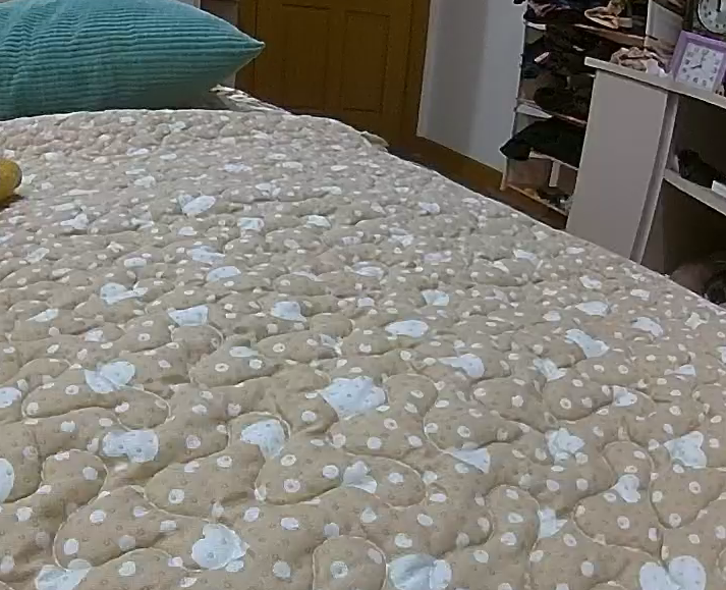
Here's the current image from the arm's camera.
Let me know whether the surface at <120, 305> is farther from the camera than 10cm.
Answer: Yes.
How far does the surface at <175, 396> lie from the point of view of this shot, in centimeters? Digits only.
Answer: 15.5
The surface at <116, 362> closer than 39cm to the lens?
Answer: Yes.
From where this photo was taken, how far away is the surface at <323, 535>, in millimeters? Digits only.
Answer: 118
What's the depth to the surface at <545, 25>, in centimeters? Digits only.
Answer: 204.7
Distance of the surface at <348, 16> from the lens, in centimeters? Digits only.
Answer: 289.6
